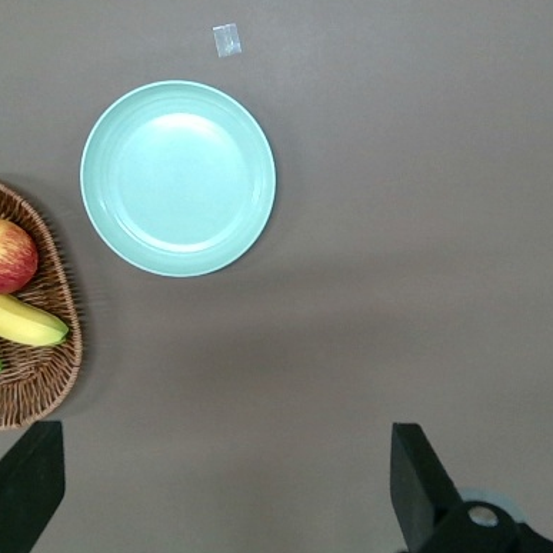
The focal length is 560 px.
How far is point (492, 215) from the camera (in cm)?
57.8
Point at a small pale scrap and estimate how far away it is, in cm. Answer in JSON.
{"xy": [226, 33], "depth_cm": 55.9}
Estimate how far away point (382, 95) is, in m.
0.56
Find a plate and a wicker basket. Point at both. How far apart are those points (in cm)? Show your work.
Plate: at (179, 169), depth ≈ 57.4 cm
Wicker basket: at (36, 379), depth ≈ 60.6 cm
Difference in the image plane ≈ 27.9 cm
Depth difference = 60.6 - 57.4 = 3.2 cm
Straight-line distance = √(difference in the image plane² + depth difference²) = √(27.9² + 3.2²) = 28.1 cm
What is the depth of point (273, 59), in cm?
56.2
